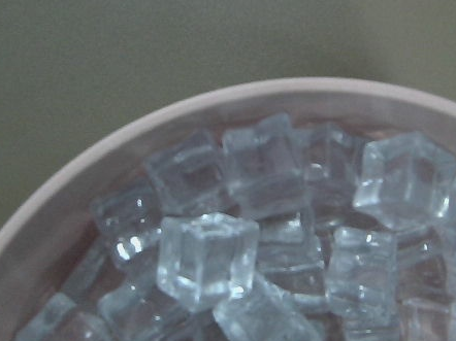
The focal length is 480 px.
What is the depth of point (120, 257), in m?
0.15
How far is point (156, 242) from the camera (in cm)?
15.1
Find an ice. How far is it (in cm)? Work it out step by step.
Location: (207, 254)
Edges: (159, 257), (254, 267)
Size in pixels = √((254 − 159)² + (267 − 257)²) = 96 px
Physical size ≈ 3.0 cm
Distance = focal length × physical size / size in pixels = 480 × 3.0 / 96 = 15.0 cm
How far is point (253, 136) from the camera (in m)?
0.14
